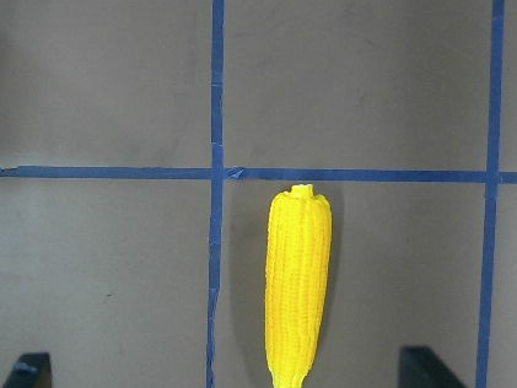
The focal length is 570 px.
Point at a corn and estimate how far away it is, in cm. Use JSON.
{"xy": [301, 217], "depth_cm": 45.3}
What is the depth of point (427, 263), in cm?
49.6
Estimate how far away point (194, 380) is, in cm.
50.7
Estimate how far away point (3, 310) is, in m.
0.508
